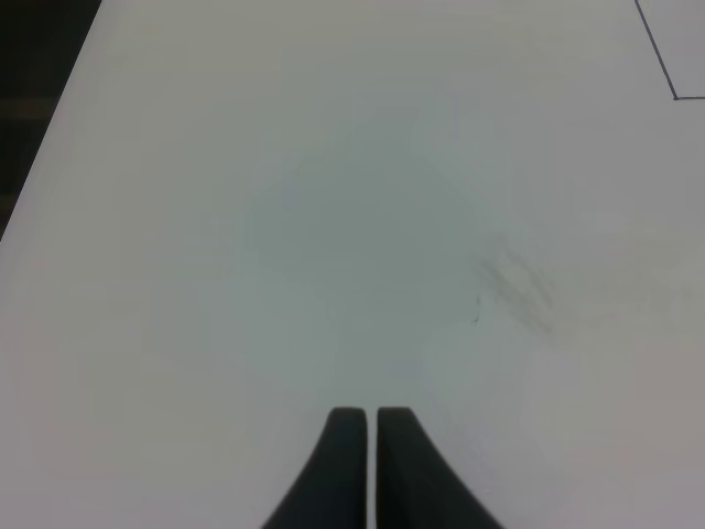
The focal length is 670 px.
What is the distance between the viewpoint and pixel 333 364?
1.277 feet

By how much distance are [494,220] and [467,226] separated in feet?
0.06

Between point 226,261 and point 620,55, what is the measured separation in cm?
34.7

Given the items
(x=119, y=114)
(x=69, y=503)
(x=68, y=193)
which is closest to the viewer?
(x=69, y=503)

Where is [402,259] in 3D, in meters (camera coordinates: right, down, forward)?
(0.033, -0.001, 0.430)

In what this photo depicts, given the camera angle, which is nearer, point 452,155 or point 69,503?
point 69,503

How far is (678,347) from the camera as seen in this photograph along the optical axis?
383 mm

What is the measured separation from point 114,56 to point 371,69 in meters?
0.22

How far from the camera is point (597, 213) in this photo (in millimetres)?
442

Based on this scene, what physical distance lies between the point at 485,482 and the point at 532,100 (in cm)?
29.2

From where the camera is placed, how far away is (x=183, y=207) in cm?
46.6

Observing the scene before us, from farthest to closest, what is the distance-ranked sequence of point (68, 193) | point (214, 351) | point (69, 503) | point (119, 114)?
1. point (119, 114)
2. point (68, 193)
3. point (214, 351)
4. point (69, 503)

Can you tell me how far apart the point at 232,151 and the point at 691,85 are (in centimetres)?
34.6

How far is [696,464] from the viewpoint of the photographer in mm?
345

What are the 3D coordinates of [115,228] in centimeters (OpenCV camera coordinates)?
(-16.1, -2.2, 45.8)

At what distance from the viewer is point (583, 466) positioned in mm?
348

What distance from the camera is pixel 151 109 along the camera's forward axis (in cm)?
52.7

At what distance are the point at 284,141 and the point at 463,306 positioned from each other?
18.9 centimetres

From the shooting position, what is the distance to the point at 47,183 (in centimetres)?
48.6

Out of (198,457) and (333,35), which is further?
(333,35)

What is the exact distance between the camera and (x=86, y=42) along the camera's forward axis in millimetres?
582

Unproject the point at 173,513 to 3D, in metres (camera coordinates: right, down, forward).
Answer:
(-0.091, 0.128, 0.345)

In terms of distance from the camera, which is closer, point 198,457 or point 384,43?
point 198,457
